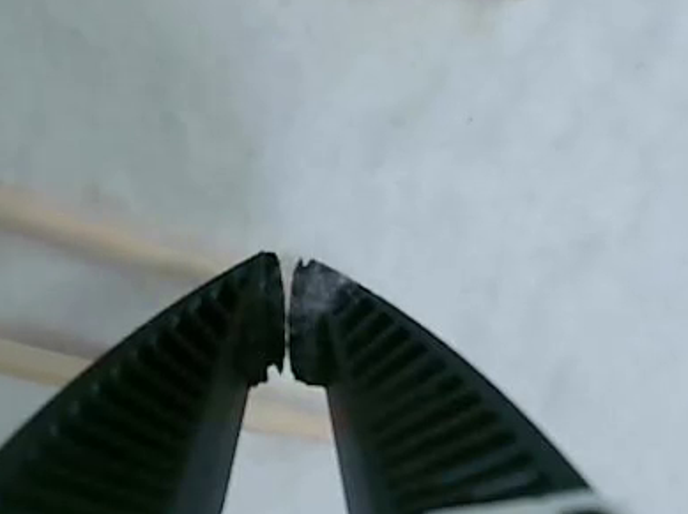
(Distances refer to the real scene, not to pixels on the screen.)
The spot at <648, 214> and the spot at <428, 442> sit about 0.09 meters from each other.
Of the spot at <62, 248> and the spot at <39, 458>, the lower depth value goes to the spot at <39, 458>.
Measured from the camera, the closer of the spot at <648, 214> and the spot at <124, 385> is the spot at <124, 385>.
